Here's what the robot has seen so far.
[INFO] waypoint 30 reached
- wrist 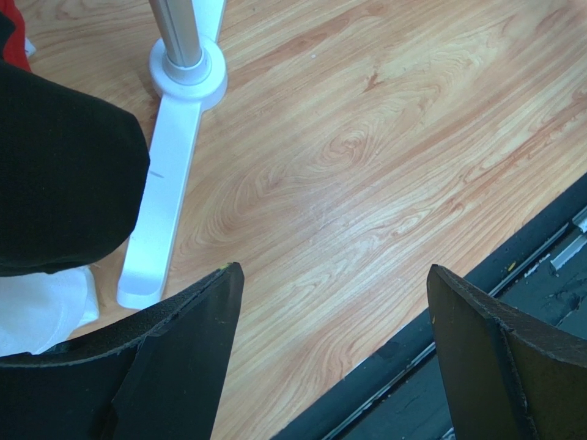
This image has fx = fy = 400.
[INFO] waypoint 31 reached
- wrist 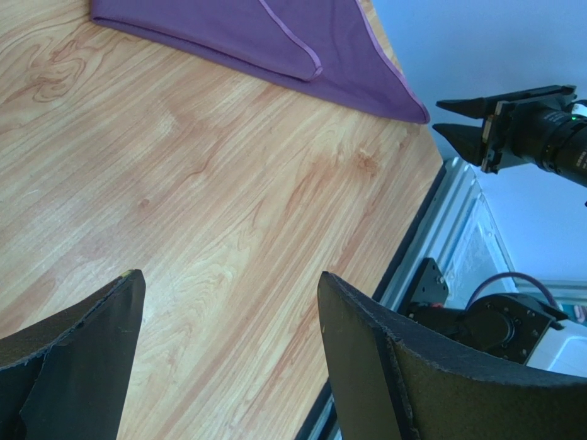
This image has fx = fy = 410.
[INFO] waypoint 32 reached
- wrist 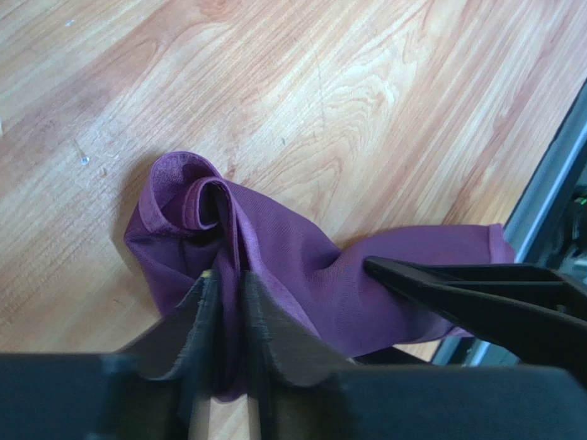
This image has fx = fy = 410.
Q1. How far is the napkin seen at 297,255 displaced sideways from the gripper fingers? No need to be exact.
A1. 3 centimeters to the right

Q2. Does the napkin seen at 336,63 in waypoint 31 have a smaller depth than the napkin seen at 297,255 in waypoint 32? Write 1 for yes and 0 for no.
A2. 0

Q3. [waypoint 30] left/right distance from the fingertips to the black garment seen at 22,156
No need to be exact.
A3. 9 centimeters to the left

